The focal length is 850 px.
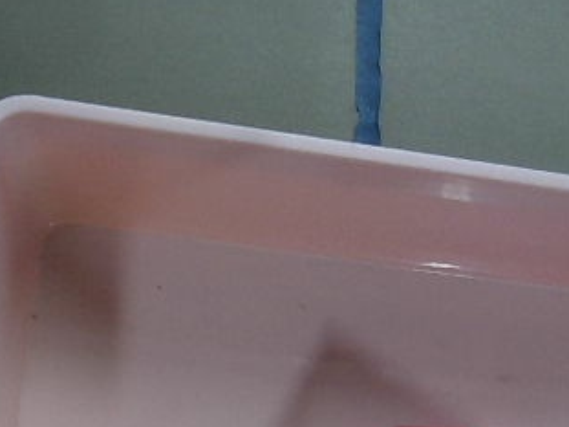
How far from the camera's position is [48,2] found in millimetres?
316

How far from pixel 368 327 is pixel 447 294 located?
3.2 cm

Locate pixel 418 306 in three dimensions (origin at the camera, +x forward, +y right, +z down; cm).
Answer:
(32.0, 4.8, 3.4)

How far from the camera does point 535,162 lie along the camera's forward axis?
343 mm

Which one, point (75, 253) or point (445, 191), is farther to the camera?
point (75, 253)

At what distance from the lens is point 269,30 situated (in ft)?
1.088

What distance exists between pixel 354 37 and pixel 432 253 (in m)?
0.090

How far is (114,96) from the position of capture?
0.314 metres

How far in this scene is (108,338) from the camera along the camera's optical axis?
29.4cm

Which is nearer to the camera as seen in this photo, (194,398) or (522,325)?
(194,398)

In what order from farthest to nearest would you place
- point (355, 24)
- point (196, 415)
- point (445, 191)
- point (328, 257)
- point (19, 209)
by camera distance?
point (355, 24) > point (328, 257) > point (196, 415) > point (19, 209) > point (445, 191)

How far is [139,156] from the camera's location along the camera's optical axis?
228 mm

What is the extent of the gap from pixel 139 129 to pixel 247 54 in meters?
0.127

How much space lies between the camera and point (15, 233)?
255mm

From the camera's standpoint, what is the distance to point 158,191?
0.257m

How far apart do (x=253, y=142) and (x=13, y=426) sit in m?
0.137

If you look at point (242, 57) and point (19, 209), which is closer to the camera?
point (19, 209)

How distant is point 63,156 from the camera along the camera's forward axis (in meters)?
0.233

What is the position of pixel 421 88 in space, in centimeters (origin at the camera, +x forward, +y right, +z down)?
(33.9, 5.1, -4.6)

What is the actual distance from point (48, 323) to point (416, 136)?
154 mm

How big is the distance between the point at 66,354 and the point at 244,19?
142mm

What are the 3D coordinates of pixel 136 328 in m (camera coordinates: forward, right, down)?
(0.297, -0.052, 0.041)

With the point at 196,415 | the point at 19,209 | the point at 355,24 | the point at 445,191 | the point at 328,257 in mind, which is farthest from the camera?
the point at 355,24
